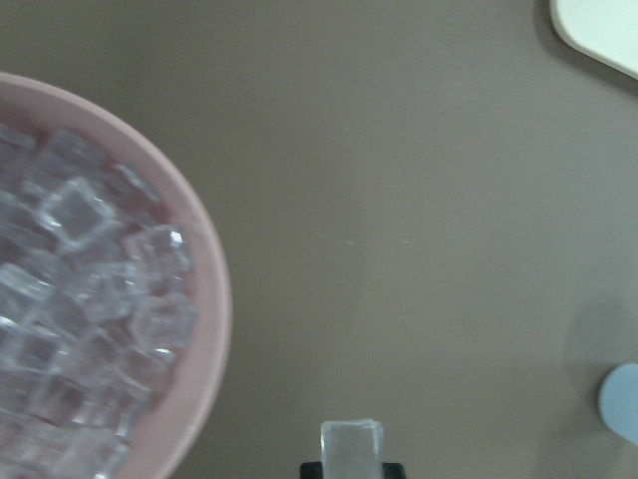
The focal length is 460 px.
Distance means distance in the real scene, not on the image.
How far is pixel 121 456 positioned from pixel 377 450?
0.14 meters

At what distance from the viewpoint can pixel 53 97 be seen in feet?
0.58

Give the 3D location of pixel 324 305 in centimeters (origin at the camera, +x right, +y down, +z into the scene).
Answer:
(0.3, 4.2, 30.4)

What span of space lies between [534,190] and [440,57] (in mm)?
121

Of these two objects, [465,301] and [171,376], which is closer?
[171,376]

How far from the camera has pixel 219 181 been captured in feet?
0.93

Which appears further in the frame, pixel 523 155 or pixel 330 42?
pixel 523 155

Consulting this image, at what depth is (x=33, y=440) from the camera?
0.710 feet

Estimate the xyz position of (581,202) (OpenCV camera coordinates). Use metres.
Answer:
(0.204, -0.031, 0.361)

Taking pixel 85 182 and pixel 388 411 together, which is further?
pixel 388 411

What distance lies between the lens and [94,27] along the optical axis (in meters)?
0.27

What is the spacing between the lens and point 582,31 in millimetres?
355

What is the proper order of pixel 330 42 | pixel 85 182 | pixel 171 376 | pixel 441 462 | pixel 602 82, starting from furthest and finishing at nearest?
pixel 602 82
pixel 441 462
pixel 330 42
pixel 171 376
pixel 85 182

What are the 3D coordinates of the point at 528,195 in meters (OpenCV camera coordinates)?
(0.157, -0.035, 0.347)

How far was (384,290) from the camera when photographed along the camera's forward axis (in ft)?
1.03

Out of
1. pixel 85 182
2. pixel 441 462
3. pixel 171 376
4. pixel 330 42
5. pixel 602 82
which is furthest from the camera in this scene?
pixel 602 82

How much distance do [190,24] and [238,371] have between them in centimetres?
21.4

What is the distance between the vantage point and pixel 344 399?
1.010 ft

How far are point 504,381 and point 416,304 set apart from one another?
0.09m

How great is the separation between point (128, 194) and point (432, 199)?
7.93 inches

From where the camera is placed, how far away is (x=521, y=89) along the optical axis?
13.58 inches

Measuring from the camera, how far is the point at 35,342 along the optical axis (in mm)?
212
